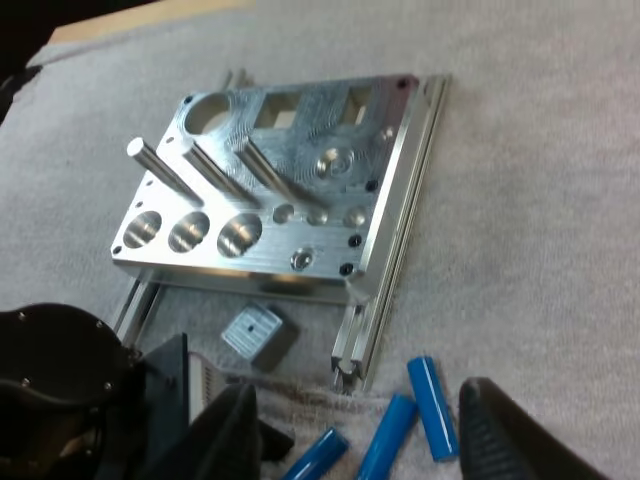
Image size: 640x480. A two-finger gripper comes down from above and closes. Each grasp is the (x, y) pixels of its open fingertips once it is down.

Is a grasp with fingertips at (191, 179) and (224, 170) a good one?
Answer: Yes

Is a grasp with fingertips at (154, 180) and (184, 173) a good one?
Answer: No

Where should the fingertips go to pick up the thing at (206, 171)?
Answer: [[191, 184], [225, 153]]

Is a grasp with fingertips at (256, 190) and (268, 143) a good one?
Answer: Yes

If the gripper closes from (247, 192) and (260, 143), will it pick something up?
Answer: Yes

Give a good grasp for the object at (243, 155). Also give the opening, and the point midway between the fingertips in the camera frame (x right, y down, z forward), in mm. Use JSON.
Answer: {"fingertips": [[256, 184], [264, 149]], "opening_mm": 34, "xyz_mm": [-53, -66, 481]}

